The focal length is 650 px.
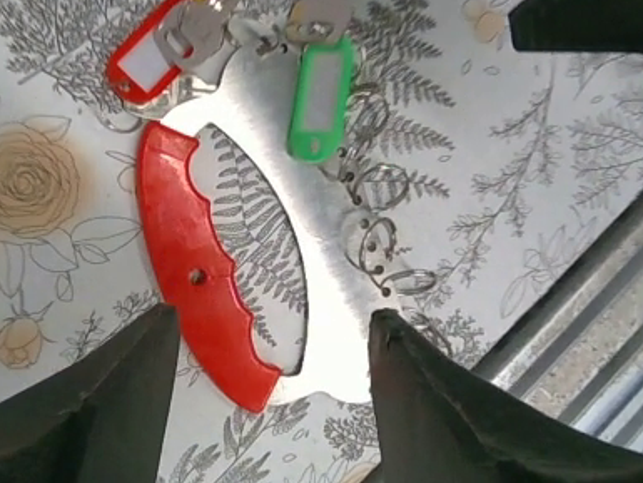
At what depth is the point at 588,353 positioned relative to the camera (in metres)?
0.310

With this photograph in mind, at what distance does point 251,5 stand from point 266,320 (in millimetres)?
121

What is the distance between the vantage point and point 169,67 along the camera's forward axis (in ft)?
0.766

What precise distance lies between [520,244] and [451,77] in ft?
0.260

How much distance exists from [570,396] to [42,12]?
27.6 centimetres

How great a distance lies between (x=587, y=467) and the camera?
0.215 feet

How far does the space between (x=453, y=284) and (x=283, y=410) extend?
0.294 feet

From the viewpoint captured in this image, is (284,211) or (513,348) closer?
(284,211)

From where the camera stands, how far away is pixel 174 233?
240 millimetres

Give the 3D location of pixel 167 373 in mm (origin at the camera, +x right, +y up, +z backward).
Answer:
(-34, -29, -142)

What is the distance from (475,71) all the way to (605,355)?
147 mm

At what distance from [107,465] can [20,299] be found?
0.508ft

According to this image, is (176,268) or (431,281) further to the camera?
(431,281)

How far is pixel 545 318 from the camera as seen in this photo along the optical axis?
30.0cm

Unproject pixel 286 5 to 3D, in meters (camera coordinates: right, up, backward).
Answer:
(-0.014, 0.090, -0.248)

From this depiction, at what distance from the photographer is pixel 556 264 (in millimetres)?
299

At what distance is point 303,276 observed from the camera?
260 mm

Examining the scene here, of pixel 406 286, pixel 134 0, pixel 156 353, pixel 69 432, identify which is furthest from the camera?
pixel 406 286

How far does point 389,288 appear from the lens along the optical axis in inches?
10.69

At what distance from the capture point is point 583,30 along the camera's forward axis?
164 millimetres

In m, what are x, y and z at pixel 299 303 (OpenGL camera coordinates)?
(-0.009, -0.025, -0.261)

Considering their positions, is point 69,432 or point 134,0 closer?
point 69,432

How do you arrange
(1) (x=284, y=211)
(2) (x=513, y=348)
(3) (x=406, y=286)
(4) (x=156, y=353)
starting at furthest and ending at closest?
(2) (x=513, y=348)
(3) (x=406, y=286)
(1) (x=284, y=211)
(4) (x=156, y=353)
